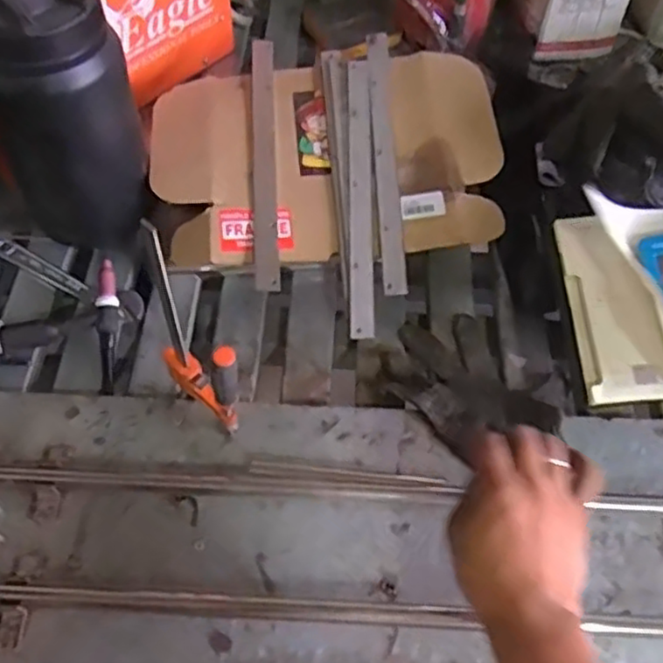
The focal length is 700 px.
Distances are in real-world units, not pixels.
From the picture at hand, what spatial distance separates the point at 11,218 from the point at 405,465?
524mm

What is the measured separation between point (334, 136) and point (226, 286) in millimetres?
205

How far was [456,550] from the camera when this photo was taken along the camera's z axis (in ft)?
1.601

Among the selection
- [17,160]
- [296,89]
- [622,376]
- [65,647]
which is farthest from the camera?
[296,89]

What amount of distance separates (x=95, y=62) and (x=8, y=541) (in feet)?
1.400

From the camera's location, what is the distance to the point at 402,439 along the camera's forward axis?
0.661m

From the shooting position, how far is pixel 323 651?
1.832ft

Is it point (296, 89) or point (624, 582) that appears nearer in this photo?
point (624, 582)

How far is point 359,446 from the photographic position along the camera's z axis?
660mm

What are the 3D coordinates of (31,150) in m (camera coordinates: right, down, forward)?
(-0.299, -0.181, 0.697)

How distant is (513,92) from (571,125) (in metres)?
0.156

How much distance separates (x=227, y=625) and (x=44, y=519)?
7.30 inches

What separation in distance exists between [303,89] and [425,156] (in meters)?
0.169

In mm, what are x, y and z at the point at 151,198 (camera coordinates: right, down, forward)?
(-199, -147, 774)

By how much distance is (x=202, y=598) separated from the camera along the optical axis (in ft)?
1.914

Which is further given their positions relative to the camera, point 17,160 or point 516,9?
point 516,9

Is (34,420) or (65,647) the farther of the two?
(34,420)

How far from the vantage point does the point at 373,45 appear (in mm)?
827

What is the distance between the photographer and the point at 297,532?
0.606 meters

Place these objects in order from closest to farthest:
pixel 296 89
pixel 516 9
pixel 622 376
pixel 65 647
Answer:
pixel 65 647, pixel 622 376, pixel 296 89, pixel 516 9

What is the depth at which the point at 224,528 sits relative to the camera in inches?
24.20

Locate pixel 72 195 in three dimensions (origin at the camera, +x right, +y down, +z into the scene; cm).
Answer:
(-27.1, -14.2, 73.1)

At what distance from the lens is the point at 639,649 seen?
56.7 centimetres
